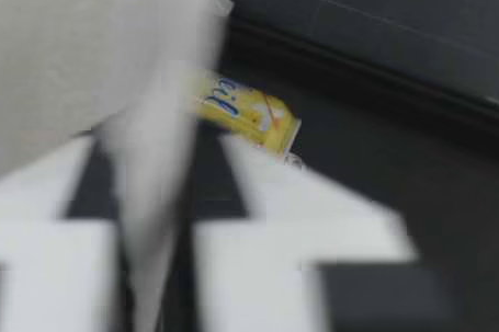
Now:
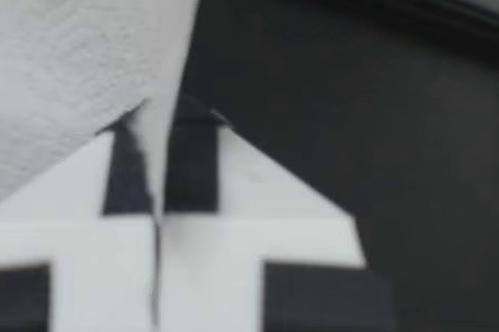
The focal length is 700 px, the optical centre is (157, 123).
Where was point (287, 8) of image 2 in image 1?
[442, 155]
